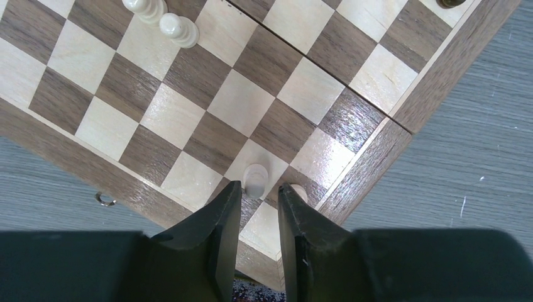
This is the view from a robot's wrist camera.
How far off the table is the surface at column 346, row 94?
It's 2.6 centimeters up.

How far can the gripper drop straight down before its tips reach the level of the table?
I'd estimate 5.1 centimeters.

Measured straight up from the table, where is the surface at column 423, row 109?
Its height is 2.6 centimeters.

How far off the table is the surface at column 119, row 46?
Its height is 2.5 centimeters.

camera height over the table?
It's 19.1 centimeters up.

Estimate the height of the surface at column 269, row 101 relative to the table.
It's 2.5 centimeters up.

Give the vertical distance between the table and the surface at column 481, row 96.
Its height is 0.0 centimeters.

